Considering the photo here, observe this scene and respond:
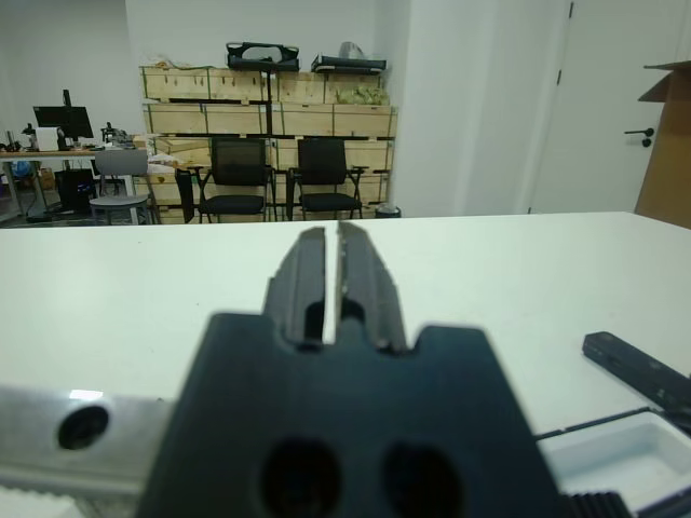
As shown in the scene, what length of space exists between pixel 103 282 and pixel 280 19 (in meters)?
3.186

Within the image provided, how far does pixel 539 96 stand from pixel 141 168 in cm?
301.1

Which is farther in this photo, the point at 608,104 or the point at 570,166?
the point at 570,166

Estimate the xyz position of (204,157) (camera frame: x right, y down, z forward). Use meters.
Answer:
(-0.973, -0.828, 2.544)

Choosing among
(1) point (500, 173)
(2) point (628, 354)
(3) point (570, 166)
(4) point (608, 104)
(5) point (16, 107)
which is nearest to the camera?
(2) point (628, 354)

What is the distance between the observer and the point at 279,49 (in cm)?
243.4

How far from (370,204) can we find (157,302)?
2.626m

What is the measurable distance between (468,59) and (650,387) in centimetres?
269.0

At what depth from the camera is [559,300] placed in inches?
13.79

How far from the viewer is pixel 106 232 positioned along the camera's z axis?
566 mm

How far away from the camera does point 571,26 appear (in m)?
2.109

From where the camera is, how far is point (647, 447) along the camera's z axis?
0.562 feet

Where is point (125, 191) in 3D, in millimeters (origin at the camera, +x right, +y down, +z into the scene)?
(-1684, -580, 2670)

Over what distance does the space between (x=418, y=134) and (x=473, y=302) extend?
241.3 cm

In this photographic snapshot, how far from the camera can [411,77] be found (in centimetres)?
232.0

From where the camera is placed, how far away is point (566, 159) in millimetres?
2252

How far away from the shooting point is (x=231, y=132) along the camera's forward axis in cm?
256.4

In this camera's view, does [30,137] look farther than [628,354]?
Yes

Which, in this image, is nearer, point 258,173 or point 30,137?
point 258,173

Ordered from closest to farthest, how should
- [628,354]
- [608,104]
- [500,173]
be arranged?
[628,354], [608,104], [500,173]

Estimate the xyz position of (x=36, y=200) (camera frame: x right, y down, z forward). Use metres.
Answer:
(-3.335, -0.695, 3.610)

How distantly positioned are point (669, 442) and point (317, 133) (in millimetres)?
2717

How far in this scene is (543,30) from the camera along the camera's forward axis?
7.210ft
